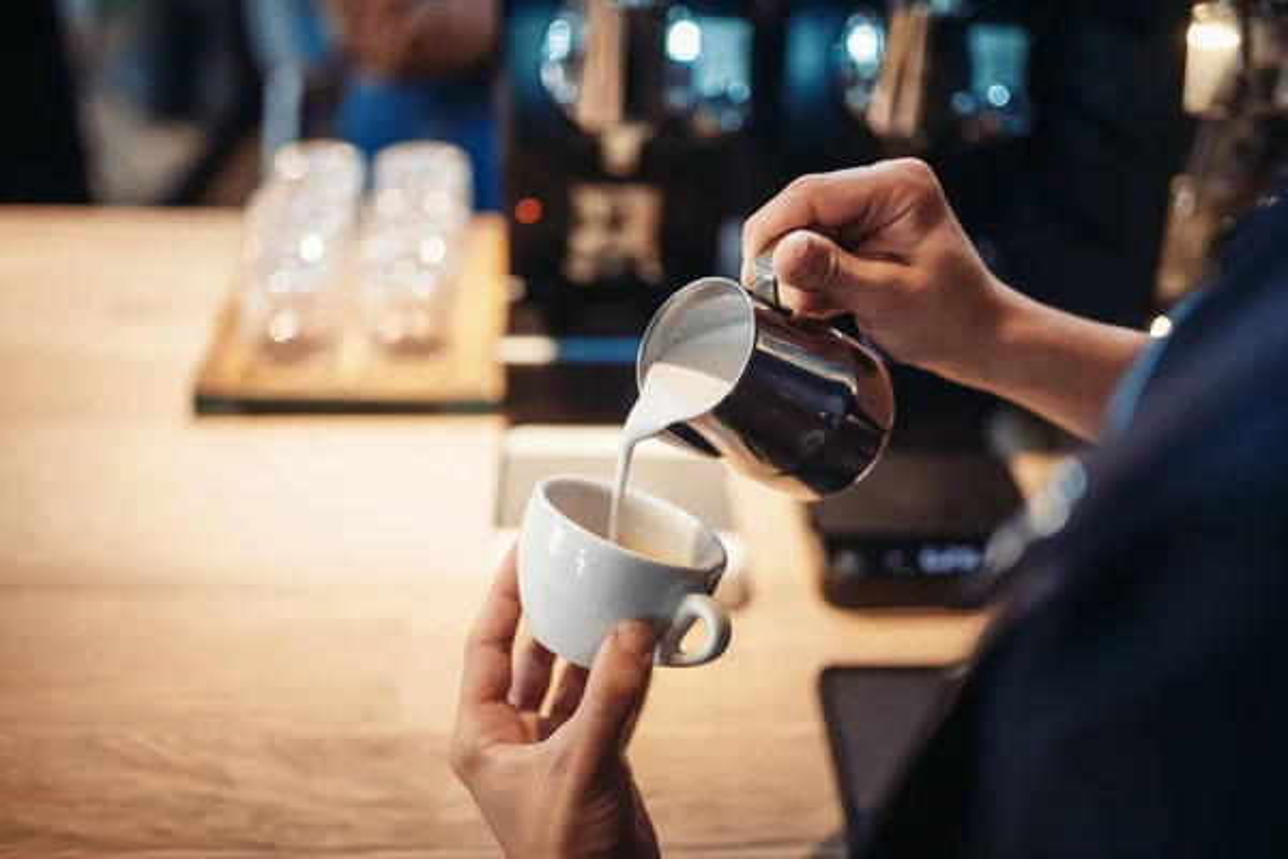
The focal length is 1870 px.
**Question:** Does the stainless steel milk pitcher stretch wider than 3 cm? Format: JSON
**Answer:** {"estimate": true}

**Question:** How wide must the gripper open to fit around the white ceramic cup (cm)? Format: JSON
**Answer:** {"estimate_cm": 9.5}

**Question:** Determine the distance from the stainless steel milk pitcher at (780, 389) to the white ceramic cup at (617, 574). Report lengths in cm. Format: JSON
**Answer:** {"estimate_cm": 10.8}

